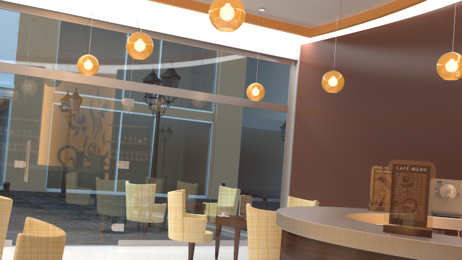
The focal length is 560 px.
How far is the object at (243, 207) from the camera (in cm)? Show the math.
Edge pixels: (246, 194), (244, 217)
Real span ≈ 33.1 cm
Span in pixels = √((246 - 244)² + (217 - 194)²) = 23 px
Distance = focal length × real span / span in pixels = 560 × 33.1 / 23 = 805.9 cm
